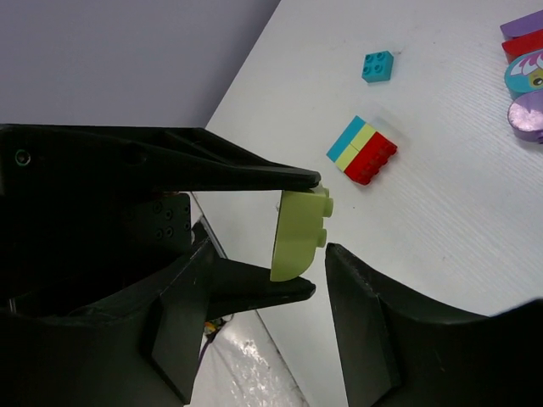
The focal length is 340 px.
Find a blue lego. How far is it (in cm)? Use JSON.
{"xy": [377, 64], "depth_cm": 42.3}
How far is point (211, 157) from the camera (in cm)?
14.6
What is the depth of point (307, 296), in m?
0.161
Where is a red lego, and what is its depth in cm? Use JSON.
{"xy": [374, 154], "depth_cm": 39.7}
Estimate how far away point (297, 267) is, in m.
0.160
